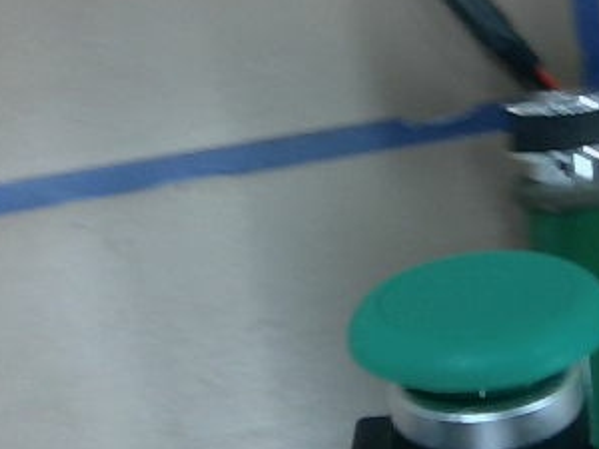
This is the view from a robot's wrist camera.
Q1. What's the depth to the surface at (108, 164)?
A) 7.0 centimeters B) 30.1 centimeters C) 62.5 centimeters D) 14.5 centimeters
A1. B

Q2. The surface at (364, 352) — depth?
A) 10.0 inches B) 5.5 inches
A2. B

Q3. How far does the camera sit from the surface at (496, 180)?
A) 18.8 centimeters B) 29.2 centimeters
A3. B

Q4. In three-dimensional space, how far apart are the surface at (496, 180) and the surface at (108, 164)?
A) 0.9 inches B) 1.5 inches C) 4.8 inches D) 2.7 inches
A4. C

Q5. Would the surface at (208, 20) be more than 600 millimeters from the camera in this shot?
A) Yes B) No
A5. B

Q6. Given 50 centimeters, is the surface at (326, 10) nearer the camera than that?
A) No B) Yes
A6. B

